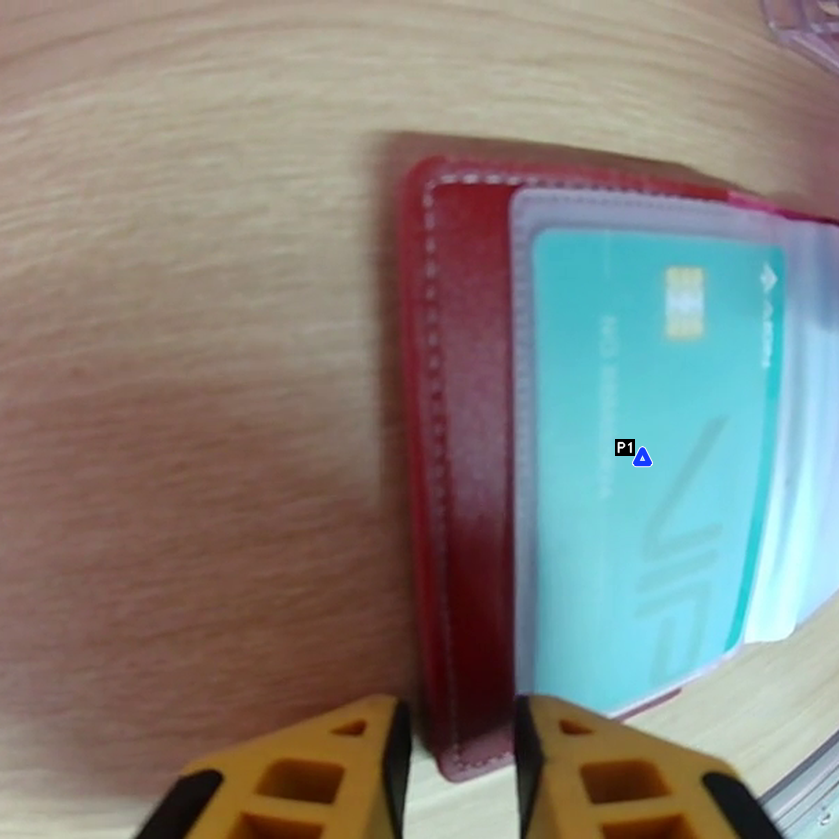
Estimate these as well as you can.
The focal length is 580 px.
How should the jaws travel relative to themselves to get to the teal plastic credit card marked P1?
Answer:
27 mm right, 41 mm up, 17 mm forward
